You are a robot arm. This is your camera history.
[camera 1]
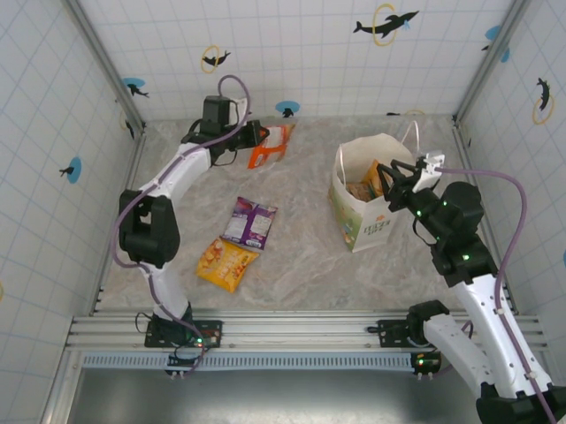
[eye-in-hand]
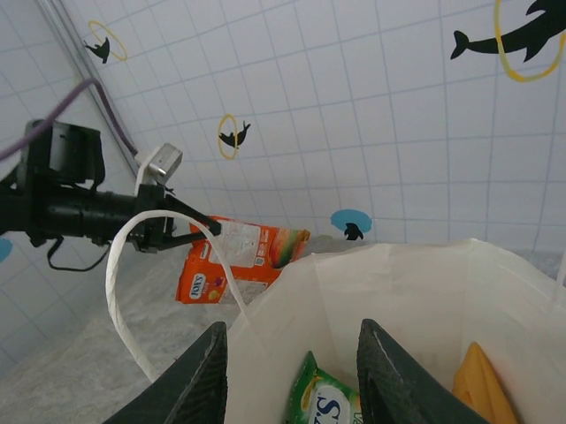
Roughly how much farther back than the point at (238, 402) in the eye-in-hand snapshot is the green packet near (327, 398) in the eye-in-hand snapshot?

approximately 2.8 inches

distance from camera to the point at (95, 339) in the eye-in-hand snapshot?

approximately 26.1 inches

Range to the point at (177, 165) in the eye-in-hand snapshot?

approximately 17.5 inches

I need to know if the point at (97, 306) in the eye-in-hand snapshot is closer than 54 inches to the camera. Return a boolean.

true

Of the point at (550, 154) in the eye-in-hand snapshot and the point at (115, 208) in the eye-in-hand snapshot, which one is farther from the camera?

the point at (550, 154) in the eye-in-hand snapshot

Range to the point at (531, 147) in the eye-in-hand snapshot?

approximately 19.5 inches

